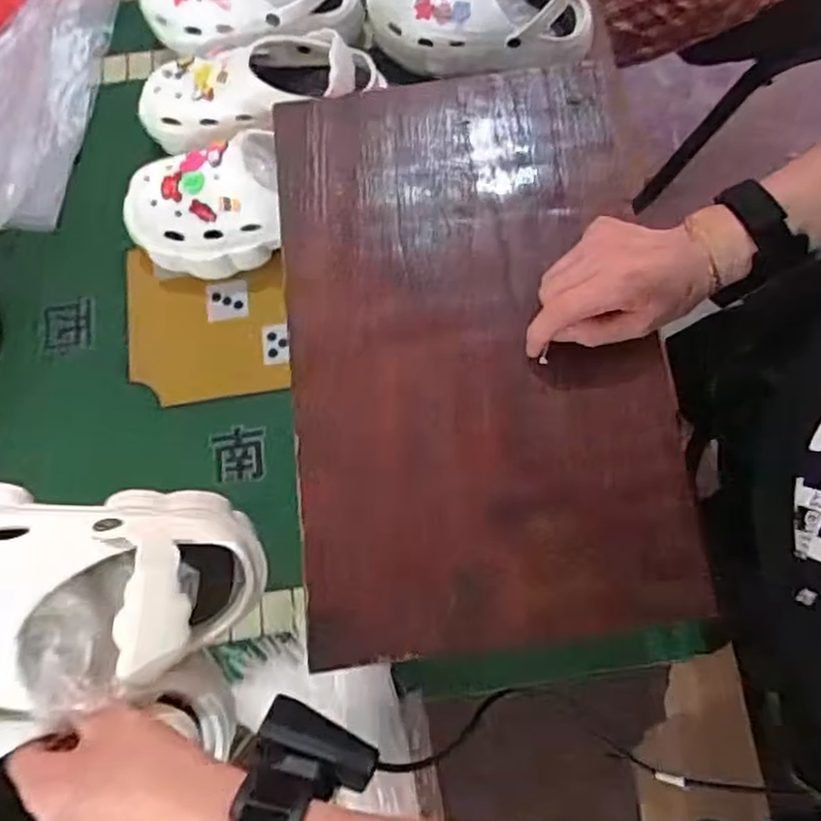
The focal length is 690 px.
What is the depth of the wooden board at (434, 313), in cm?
46.8
